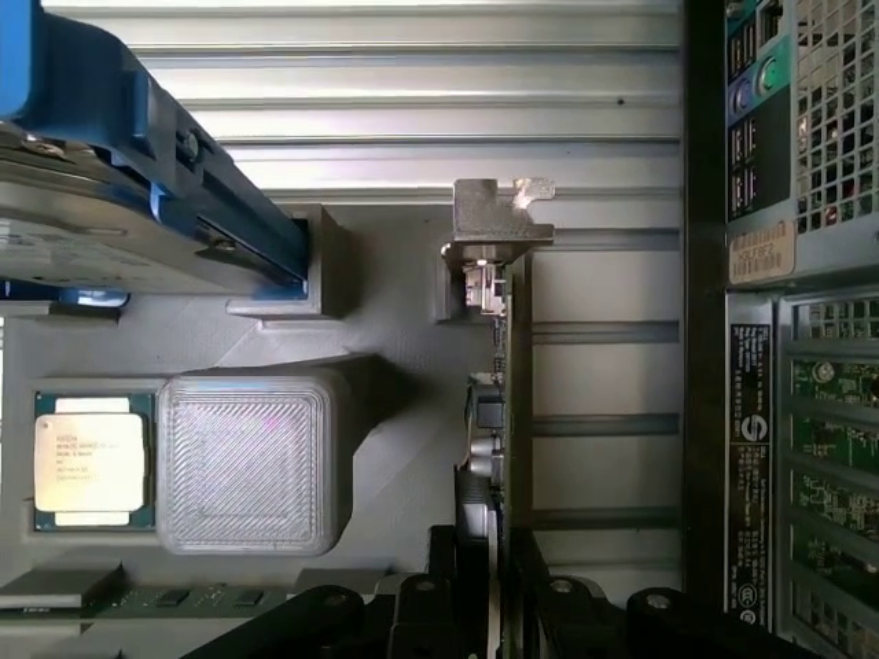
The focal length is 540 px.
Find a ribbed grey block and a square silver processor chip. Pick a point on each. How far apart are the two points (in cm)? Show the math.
Ribbed grey block: at (243, 459), depth ≈ 8.0 cm
Square silver processor chip: at (91, 459), depth ≈ 20.3 cm
Difference across the image ≈ 10.7 cm
Depth difference = 20.3 - 8.0 = 12.3 cm
Total distance = √(difference across the image² + depth difference²) = √(10.7² + 12.3²) = 16.3 cm
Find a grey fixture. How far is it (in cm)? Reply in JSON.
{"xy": [372, 345], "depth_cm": 22.2}
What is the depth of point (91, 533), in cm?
20.6
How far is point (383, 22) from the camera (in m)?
0.230
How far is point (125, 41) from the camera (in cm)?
23.0
